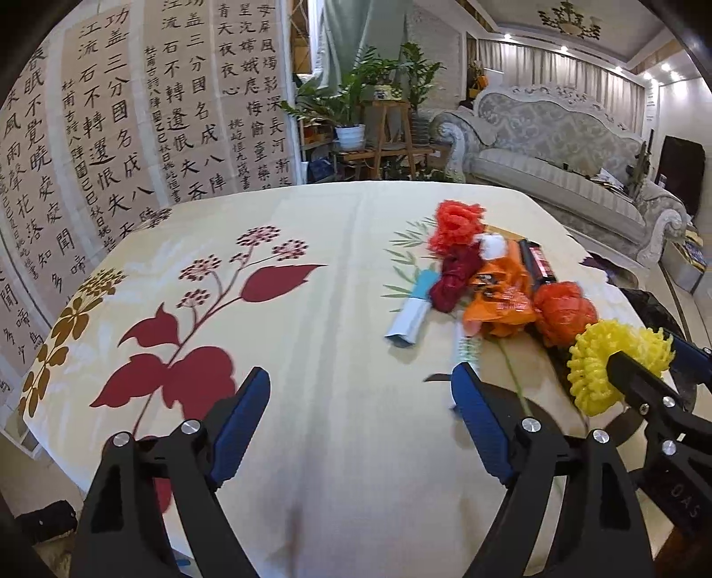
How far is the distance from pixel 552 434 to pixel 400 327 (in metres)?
0.13

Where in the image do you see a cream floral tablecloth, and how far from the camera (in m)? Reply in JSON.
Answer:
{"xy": [267, 311], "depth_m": 0.218}

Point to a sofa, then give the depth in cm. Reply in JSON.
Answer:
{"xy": [556, 151], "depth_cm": 145.1}

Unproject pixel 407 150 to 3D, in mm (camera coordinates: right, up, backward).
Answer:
(259, 803, -1301)

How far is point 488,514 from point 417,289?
175 millimetres

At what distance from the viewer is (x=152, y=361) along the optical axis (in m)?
0.18

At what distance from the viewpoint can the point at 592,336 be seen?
0.367ft

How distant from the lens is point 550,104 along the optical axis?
1.34 m

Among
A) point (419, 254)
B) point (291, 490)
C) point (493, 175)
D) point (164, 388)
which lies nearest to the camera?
point (291, 490)

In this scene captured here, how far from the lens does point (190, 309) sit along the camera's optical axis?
223 millimetres

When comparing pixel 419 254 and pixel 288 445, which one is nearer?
pixel 288 445

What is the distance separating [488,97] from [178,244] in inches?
98.76

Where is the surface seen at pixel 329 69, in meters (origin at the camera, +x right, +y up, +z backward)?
(-0.166, 1.258, -1.089)

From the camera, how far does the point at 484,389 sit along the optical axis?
0.09 metres

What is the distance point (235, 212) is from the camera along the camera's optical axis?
15.48 inches

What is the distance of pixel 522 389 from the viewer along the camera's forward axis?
15.4 centimetres

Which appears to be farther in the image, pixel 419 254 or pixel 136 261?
pixel 136 261

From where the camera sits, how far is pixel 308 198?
16.13 inches

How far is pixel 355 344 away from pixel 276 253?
0.15m

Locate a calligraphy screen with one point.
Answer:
(134, 111)
